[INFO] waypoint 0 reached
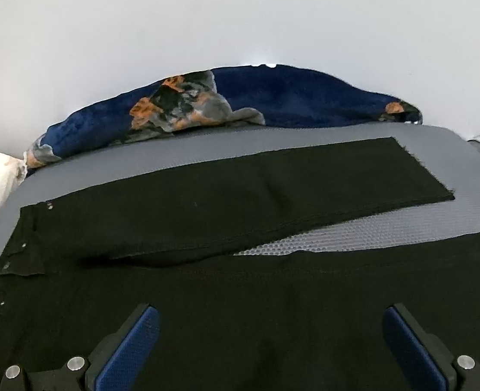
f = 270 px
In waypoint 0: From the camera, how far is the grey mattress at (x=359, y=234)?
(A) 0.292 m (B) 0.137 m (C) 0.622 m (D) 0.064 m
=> (A) 0.292 m
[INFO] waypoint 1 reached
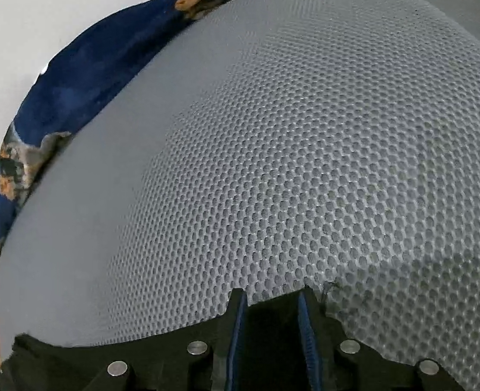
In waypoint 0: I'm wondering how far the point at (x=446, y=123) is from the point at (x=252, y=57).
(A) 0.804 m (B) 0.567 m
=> (B) 0.567 m
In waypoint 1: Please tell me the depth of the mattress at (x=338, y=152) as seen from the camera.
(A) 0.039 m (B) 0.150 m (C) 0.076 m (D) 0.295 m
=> (B) 0.150 m
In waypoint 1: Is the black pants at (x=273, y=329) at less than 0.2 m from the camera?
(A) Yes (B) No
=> (A) Yes
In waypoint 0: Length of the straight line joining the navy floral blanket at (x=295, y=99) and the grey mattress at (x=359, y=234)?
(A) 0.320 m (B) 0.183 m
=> (A) 0.320 m
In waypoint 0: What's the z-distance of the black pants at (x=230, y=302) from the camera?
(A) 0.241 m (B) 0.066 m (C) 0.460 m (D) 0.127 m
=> (A) 0.241 m
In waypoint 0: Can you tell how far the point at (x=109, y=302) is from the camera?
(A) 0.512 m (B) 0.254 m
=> (B) 0.254 m
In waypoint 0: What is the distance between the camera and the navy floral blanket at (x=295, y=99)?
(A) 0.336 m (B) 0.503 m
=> (B) 0.503 m
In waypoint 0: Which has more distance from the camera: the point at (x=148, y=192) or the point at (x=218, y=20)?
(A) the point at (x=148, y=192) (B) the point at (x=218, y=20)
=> (B) the point at (x=218, y=20)
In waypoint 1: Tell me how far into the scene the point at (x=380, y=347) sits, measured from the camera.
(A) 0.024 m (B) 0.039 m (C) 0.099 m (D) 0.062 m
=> (C) 0.099 m
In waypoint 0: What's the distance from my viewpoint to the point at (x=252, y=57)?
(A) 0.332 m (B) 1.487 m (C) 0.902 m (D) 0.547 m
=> (D) 0.547 m
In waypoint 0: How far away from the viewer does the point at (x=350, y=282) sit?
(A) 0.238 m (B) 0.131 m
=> (A) 0.238 m
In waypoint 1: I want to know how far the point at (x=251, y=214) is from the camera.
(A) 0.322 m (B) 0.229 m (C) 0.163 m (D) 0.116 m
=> (C) 0.163 m
